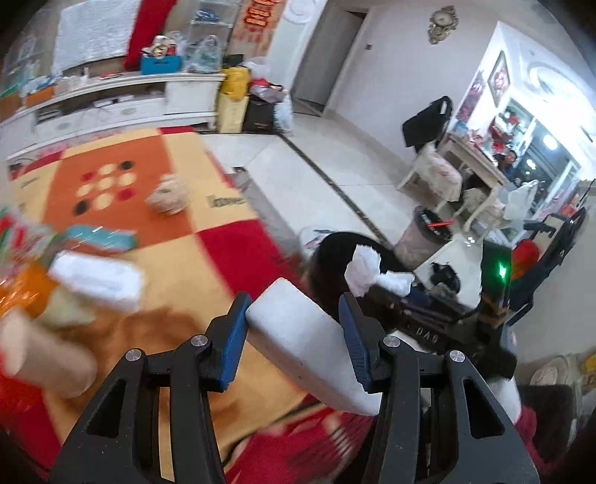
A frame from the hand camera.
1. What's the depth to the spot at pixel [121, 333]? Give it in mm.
Roughly 168 mm
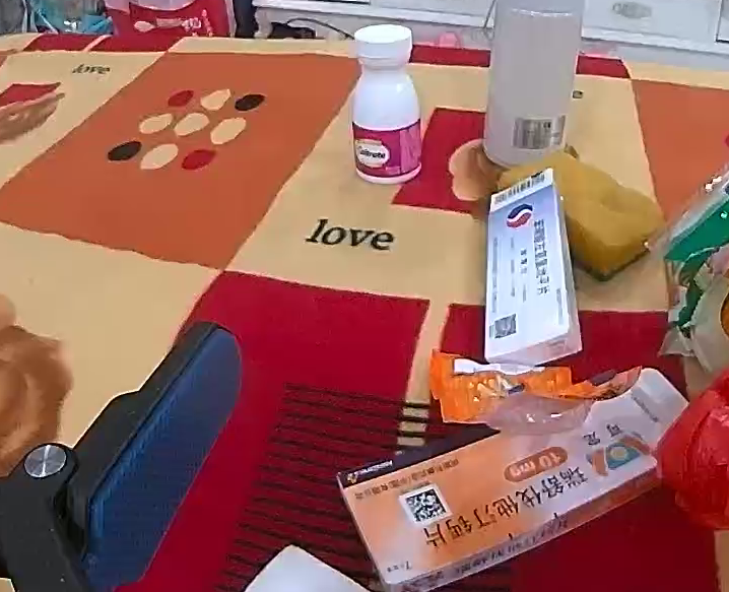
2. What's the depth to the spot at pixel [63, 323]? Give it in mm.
Roughly 350 mm
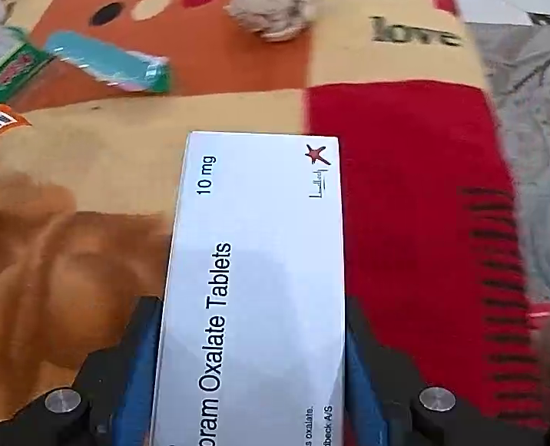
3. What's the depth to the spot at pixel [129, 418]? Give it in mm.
Roughly 80 mm
